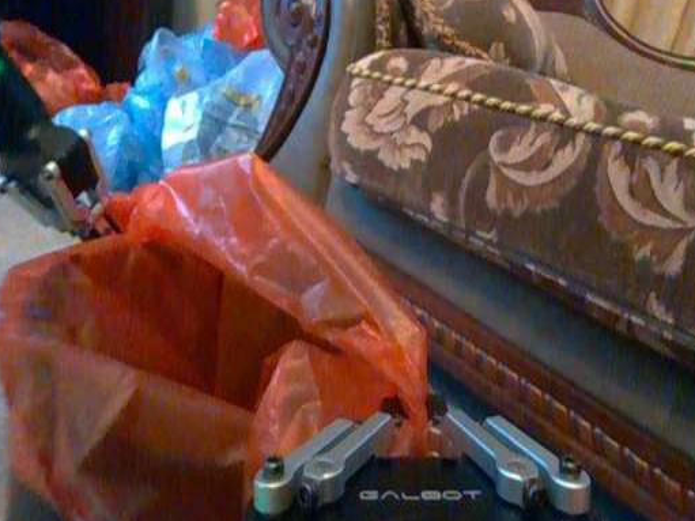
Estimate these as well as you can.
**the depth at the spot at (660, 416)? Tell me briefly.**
The range from the camera to the spot at (660, 416) is 577 millimetres.

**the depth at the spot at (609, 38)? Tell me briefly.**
The range from the camera to the spot at (609, 38) is 1360 millimetres.

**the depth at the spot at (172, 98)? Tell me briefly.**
The range from the camera to the spot at (172, 98) is 1136 millimetres.

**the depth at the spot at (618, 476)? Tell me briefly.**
The range from the camera to the spot at (618, 476) is 595 millimetres.

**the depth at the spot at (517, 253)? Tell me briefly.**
The range from the camera to the spot at (517, 253) is 606 millimetres.

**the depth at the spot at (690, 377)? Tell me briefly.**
The range from the camera to the spot at (690, 377) is 546 millimetres.

